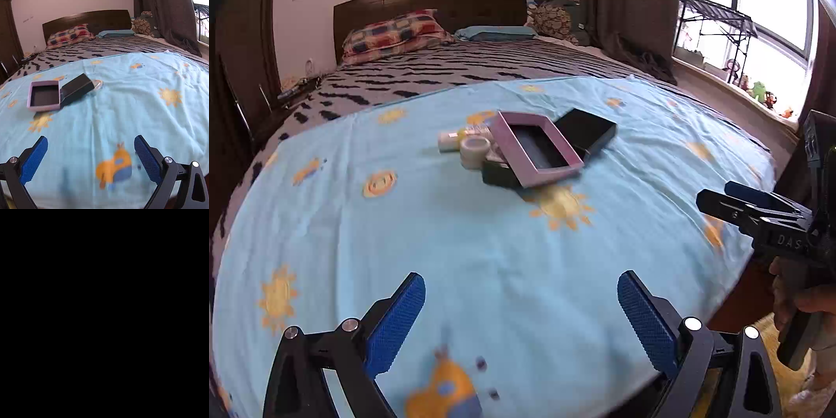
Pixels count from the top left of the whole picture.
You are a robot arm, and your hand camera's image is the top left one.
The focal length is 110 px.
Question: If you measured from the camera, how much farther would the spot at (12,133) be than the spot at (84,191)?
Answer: 3.0 inches

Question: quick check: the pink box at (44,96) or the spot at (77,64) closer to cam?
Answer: The pink box at (44,96)

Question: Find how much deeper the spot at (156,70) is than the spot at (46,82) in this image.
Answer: 3.3 inches

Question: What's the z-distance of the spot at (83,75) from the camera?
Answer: 10.8 inches

